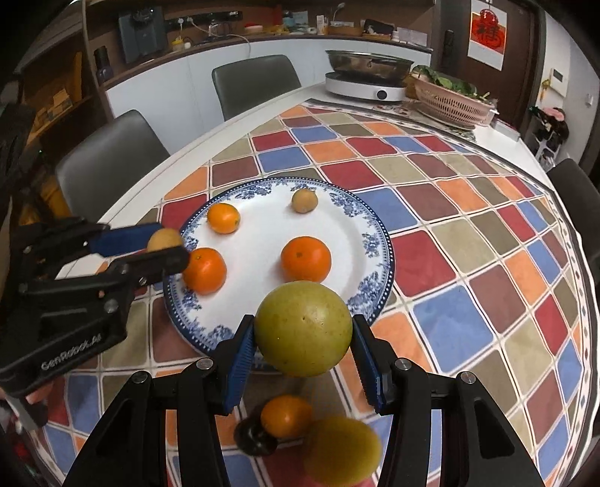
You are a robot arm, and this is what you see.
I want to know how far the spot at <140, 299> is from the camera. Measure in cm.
19.3
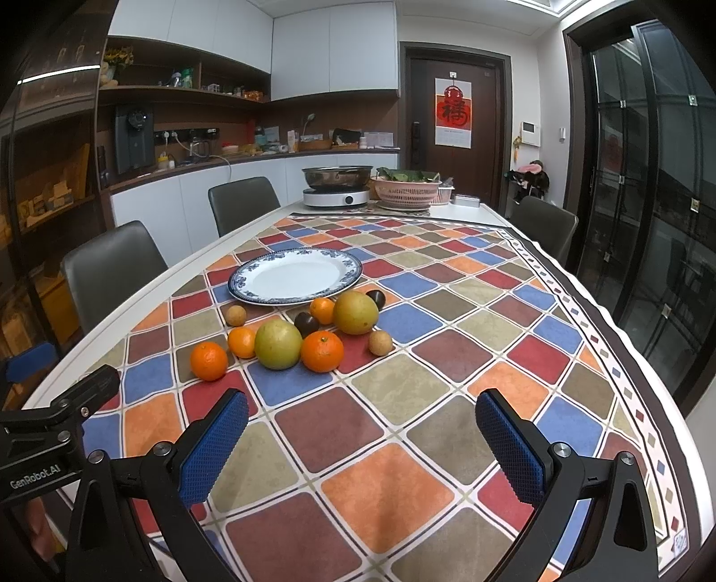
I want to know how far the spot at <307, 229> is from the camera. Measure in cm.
70.0
